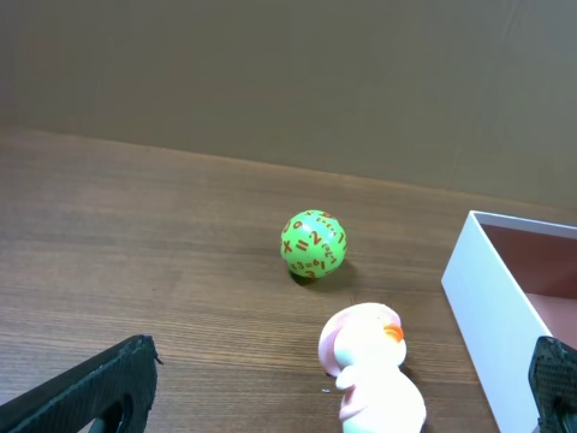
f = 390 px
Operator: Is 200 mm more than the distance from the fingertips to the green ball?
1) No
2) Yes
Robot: 1) No
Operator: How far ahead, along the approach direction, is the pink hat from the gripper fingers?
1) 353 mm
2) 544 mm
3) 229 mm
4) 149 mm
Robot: 4) 149 mm
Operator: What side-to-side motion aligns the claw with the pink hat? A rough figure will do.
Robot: left by 10 mm
